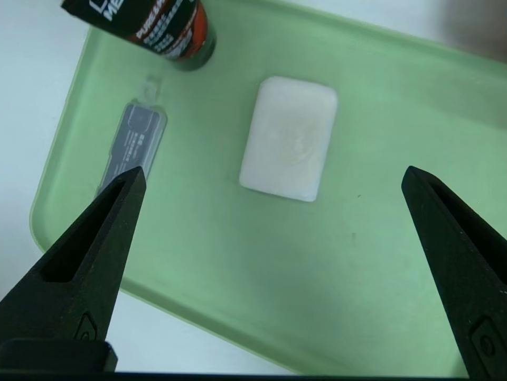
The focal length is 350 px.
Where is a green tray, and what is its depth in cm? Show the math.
Location: (297, 277)
Edge pixels: (246, 348), (352, 21)
Size in pixels = sqrt((352 - 246)**2 + (348 - 21)**2) = 344 px
Actual size ~ 27.5 cm
Distance from the camera = focal length * actual size / size in pixels = 350 * 27.5 / 344 = 28.0 cm
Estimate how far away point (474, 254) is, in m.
0.086
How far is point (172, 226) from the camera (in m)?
0.293
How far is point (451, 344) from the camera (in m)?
0.255
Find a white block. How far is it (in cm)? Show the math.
Location: (295, 107)
Edge pixels: (276, 195), (302, 81)
Size in pixels = sqrt((302 - 276)**2 + (195 - 81)**2) = 117 px
Actual size ~ 8.5 cm
Distance from the camera = focal length * actual size / size in pixels = 350 * 8.5 / 117 = 25.4 cm
